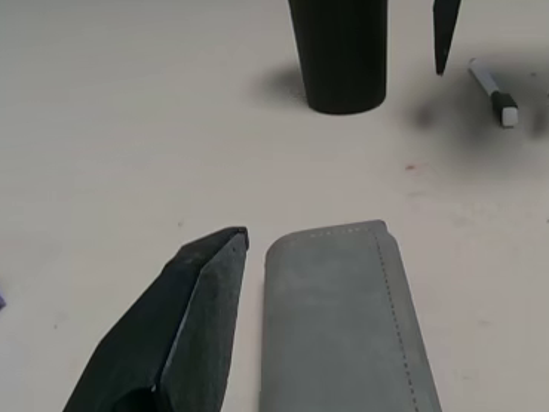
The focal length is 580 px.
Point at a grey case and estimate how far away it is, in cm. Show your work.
Position in the image: (347, 386)
Edge pixels: (263, 357), (425, 357)
Apparent size = 425 − 263 = 162 px
Real size ≈ 5.5 cm
Distance from the camera = focal length × real size / apparent size = 580 × 5.5 / 162 = 19.7 cm
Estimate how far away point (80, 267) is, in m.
0.288
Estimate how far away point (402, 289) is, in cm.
22.5
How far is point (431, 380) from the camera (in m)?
0.193
